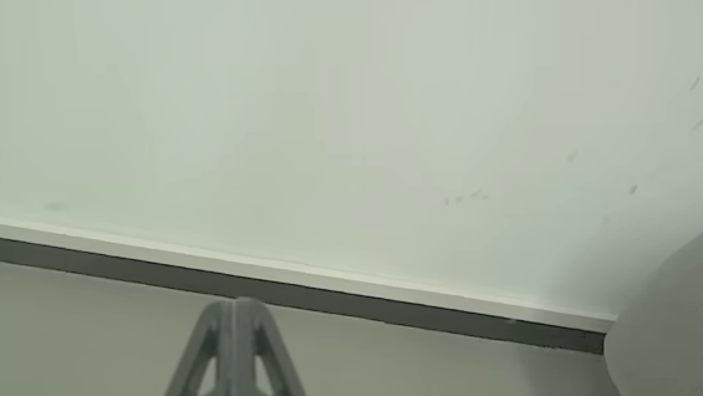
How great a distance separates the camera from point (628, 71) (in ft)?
2.341

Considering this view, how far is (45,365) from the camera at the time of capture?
1.984 ft

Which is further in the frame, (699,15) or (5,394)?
(699,15)

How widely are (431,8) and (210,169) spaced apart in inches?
11.12

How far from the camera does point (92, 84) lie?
0.630 meters

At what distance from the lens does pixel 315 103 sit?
679 millimetres

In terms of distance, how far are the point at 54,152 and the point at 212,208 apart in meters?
0.195

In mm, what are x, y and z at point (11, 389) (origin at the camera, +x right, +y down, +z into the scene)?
(-358, 199, 566)

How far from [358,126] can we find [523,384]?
1.343 ft

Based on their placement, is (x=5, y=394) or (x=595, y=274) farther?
(x=595, y=274)

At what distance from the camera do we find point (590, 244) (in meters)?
0.818

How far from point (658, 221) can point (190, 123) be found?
1.890 ft

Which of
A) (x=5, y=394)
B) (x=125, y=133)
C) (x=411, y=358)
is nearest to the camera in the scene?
(x=5, y=394)

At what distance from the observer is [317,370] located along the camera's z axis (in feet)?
2.387

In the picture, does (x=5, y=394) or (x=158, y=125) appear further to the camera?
(x=158, y=125)

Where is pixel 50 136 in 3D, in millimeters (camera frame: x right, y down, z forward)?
(-337, -75, 649)

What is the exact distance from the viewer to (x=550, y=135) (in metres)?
0.737

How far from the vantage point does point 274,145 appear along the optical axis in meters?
0.694

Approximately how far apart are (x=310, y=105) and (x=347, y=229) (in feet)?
0.543

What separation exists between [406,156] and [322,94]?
0.123 m

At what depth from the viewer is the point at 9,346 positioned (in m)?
0.610

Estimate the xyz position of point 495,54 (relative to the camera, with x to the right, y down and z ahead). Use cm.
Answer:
(14.3, -14.4, 68.4)

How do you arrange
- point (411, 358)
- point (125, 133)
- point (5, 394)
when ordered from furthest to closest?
point (411, 358) → point (125, 133) → point (5, 394)
